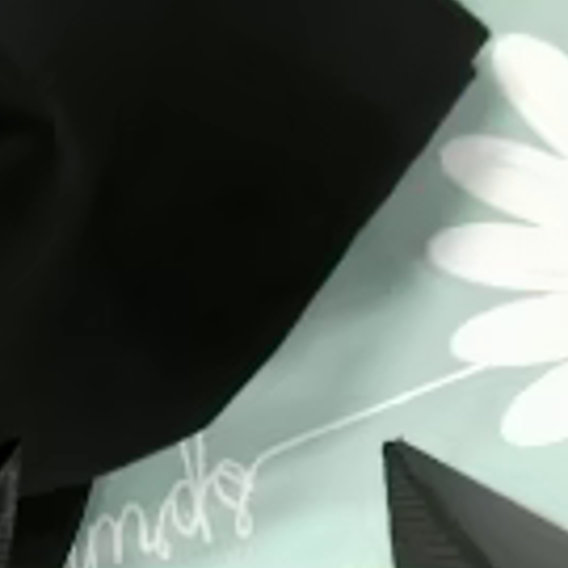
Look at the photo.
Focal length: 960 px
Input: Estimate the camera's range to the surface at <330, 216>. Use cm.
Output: 22.5 centimeters.
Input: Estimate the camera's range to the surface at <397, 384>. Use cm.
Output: 23.3 centimeters.
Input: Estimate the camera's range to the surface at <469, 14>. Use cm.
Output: 19.9 centimeters.
